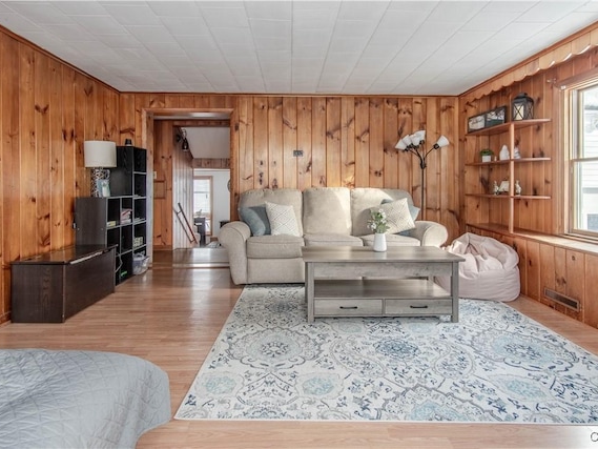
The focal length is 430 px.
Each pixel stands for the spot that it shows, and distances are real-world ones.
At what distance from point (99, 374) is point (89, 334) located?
195 cm

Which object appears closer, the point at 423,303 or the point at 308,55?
the point at 423,303

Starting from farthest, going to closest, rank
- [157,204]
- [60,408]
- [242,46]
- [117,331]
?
[157,204] > [242,46] > [117,331] > [60,408]

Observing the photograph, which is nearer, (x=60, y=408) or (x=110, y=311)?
(x=60, y=408)

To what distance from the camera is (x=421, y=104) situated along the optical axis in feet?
18.5

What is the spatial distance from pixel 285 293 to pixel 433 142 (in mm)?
3012

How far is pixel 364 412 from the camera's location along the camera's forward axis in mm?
1949

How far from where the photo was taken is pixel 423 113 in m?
5.66

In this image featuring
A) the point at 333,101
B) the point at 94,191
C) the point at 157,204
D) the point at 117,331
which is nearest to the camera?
the point at 117,331

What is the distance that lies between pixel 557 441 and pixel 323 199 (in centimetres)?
382

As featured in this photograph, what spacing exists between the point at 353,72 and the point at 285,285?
2.37m

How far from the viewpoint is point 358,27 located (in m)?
3.26

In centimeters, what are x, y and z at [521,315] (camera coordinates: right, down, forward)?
(180, 74, 347)

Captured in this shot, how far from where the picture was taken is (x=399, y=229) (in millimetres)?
4807

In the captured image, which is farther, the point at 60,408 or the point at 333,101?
the point at 333,101

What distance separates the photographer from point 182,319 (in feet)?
11.1

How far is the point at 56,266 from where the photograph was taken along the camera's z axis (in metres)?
3.33

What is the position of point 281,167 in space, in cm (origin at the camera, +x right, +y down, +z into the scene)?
(-24, -75, 561)

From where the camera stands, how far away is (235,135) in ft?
18.3

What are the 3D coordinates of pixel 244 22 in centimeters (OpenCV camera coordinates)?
(-40, -149, 315)

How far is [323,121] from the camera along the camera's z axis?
5.60 meters

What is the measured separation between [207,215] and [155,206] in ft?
19.4

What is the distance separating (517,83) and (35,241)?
5043 mm
